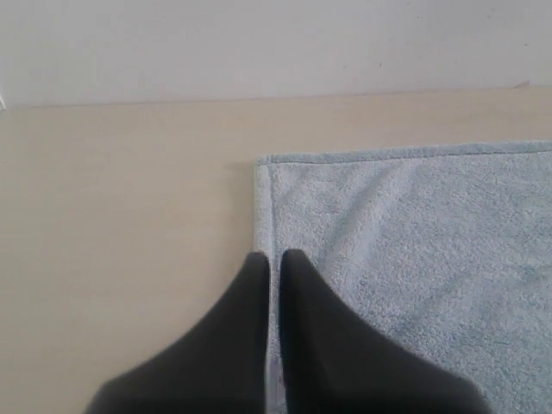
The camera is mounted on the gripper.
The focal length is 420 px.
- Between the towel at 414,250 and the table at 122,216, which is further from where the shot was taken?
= table
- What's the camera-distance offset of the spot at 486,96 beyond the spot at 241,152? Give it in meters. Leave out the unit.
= 0.099
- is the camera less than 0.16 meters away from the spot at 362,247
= no
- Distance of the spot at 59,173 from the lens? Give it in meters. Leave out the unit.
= 0.519
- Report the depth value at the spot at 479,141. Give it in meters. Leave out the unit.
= 0.529
